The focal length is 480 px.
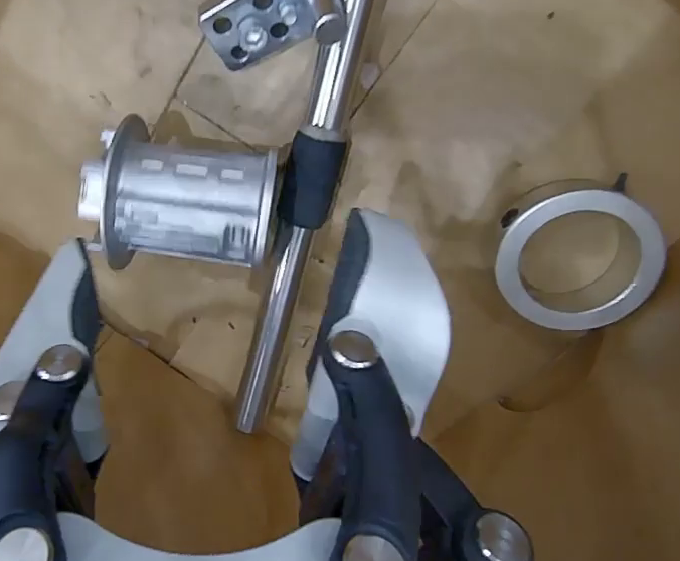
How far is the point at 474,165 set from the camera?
0.183 metres

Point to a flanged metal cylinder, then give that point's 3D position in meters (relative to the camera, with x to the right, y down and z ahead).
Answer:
(184, 206), at (-0.051, -0.023, 0.150)

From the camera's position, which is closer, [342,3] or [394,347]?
[394,347]

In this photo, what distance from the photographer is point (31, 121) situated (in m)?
0.181

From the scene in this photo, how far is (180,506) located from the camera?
178 mm

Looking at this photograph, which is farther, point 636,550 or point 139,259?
point 139,259

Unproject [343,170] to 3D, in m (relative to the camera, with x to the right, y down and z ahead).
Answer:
(0.000, -0.040, 0.181)

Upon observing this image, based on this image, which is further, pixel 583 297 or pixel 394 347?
pixel 583 297

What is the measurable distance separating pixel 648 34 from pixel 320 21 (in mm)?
104

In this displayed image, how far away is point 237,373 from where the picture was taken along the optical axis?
8.95 inches

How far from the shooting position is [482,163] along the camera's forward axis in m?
0.183

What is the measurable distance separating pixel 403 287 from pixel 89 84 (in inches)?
6.36

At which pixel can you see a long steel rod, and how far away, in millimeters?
(330, 108), 162 millimeters

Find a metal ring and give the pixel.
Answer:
[579, 266]

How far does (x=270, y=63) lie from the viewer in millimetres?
171

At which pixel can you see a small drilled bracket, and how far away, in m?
[265, 15], 0.149 m

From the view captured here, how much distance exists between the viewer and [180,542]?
168mm

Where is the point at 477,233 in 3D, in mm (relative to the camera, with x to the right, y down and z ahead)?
(49, -17, 194)

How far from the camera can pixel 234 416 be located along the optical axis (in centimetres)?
22.2

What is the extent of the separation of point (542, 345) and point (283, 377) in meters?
0.107

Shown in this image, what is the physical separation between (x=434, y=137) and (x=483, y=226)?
0.127 ft
